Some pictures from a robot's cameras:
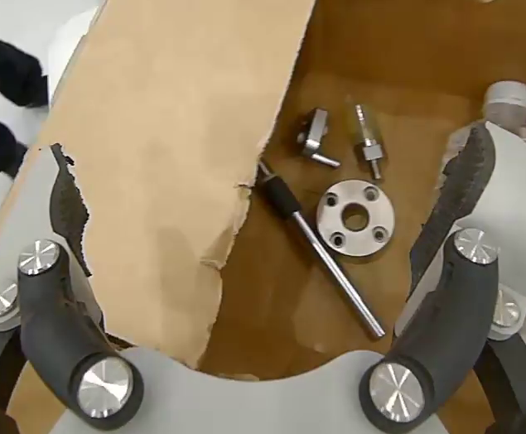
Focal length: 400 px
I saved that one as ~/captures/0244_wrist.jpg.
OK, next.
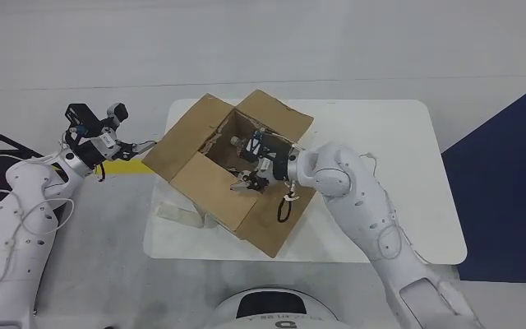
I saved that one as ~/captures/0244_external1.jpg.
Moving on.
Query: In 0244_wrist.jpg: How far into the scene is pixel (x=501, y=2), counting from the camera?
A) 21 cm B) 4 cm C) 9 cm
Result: A) 21 cm
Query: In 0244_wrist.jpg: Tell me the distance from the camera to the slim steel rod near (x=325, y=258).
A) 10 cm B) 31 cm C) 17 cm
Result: B) 31 cm
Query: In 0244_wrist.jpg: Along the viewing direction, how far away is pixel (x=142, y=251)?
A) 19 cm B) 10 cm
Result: A) 19 cm
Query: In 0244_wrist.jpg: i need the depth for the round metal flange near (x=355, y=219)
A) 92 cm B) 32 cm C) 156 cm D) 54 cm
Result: B) 32 cm
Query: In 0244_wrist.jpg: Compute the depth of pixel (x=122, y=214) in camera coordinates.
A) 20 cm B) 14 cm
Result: A) 20 cm
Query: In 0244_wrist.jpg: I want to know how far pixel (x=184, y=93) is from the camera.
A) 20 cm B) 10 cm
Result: A) 20 cm
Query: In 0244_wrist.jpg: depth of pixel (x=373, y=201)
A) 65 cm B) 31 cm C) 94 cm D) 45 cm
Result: B) 31 cm
